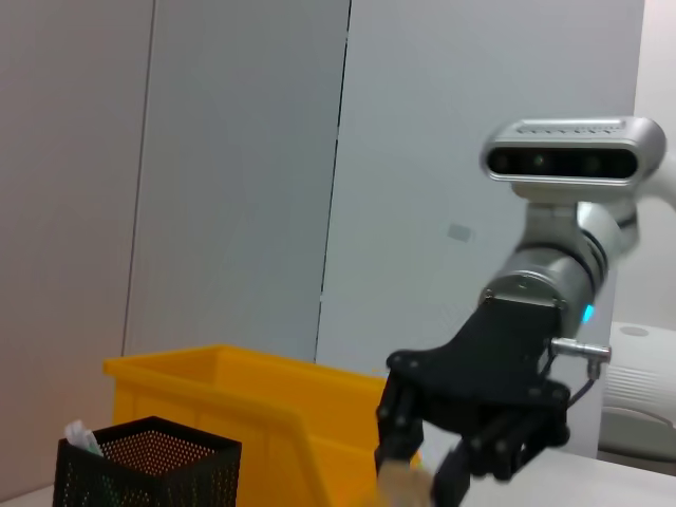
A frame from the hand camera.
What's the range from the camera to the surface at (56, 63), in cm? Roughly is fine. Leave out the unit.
52
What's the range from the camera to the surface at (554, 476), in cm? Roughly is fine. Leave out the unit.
70
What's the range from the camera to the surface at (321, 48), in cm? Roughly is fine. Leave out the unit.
90
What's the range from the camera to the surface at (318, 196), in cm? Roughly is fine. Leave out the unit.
94
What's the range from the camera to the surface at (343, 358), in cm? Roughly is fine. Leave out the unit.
97
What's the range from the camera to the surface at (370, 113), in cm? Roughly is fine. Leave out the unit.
95
